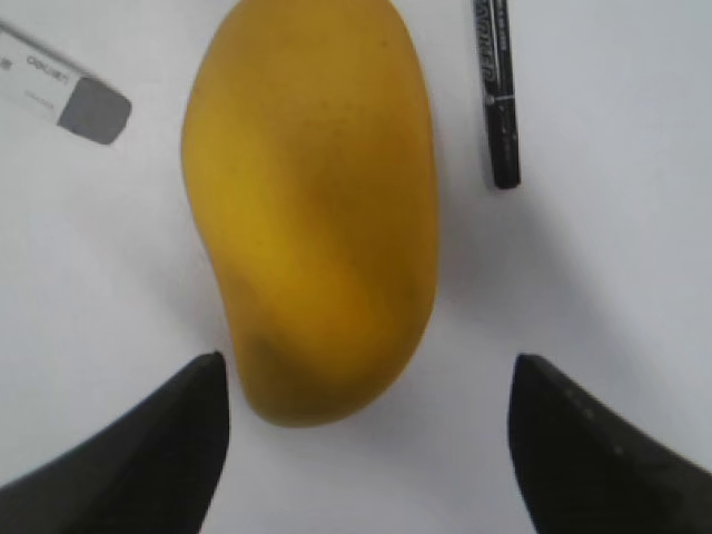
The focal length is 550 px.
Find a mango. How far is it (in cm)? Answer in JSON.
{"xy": [309, 155], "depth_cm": 11.8}
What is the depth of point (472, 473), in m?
0.199
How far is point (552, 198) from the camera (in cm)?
18.3
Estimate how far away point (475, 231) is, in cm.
18.3
